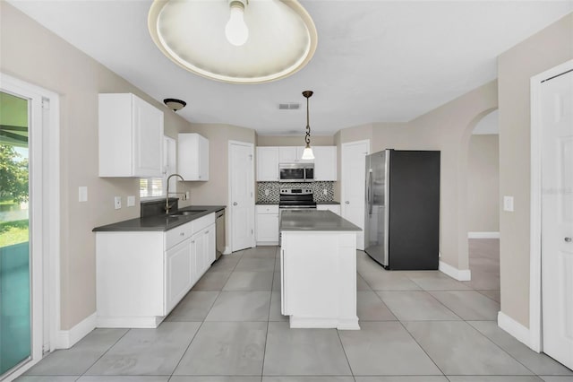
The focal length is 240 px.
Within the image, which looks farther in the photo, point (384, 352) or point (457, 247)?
point (457, 247)

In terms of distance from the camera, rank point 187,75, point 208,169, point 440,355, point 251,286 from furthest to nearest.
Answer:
point 208,169
point 251,286
point 187,75
point 440,355

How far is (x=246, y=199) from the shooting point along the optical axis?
484cm

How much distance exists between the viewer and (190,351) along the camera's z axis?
6.16 feet

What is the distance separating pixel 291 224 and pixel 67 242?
1870 mm

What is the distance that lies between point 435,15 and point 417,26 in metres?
0.12

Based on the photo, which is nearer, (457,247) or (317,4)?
(317,4)

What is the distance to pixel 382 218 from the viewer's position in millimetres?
3701

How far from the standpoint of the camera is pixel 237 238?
15.2 ft

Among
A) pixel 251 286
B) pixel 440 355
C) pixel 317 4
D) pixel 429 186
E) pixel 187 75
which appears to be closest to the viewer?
pixel 317 4

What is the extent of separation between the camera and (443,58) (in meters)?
2.23

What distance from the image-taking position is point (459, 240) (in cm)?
329

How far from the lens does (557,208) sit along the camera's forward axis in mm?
1756

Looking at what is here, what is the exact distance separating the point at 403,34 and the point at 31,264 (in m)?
3.33

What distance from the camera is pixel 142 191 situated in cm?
308

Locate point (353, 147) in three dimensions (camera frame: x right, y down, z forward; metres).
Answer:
(1.33, -0.87, 4.75)

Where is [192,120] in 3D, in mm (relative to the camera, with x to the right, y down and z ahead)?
(-1692, -1259, 4266)

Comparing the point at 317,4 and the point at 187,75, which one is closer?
the point at 317,4

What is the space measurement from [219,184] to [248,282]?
2008 mm

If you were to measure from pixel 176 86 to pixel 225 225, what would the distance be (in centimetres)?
251

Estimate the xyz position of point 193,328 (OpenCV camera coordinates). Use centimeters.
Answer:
(-84, 125, 217)

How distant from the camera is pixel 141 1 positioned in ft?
4.92

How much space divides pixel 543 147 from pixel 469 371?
5.72 feet
